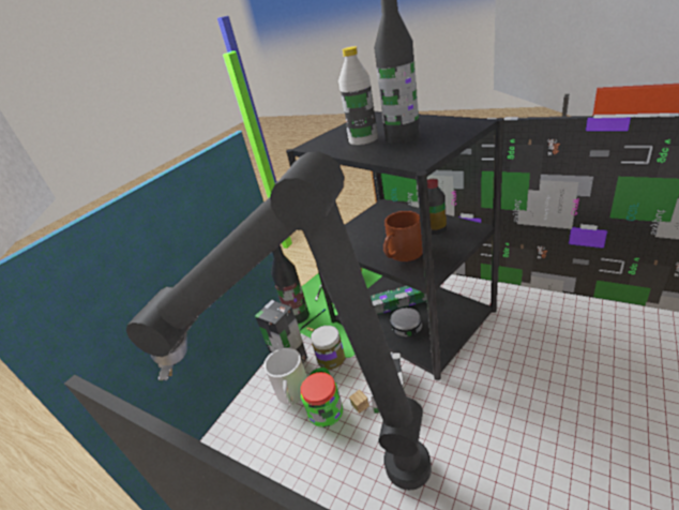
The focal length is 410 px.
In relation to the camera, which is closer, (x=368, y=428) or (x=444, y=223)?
(x=368, y=428)

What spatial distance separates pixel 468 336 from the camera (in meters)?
1.096

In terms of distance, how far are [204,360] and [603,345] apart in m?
1.228

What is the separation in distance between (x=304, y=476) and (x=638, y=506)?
2.058ft

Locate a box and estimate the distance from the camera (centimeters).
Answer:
[396, 299], 121.4 centimeters

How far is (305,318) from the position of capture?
128.8 centimetres

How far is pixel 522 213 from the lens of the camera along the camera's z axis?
141.3 centimetres

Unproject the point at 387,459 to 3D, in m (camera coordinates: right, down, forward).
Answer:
(0.098, 0.421, 0.843)

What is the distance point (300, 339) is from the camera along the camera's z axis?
1.113 meters

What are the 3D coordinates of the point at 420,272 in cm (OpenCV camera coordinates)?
(18.3, 4.1, 92.5)

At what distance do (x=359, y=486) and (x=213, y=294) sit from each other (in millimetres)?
541

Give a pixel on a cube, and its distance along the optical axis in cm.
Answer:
(359, 401), 97.2 cm

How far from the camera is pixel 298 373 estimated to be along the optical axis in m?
1.007

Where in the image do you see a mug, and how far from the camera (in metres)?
[289, 380], 0.997 metres

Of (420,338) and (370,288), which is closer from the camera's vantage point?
(420,338)

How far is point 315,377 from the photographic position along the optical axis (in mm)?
971

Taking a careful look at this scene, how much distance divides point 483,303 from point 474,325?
92mm

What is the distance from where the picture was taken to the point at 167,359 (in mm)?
718

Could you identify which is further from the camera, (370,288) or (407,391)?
(370,288)

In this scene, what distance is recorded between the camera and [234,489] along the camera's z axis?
54.7cm

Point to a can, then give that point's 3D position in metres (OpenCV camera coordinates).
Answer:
(406, 321), at (0.186, 0.187, 1.134)
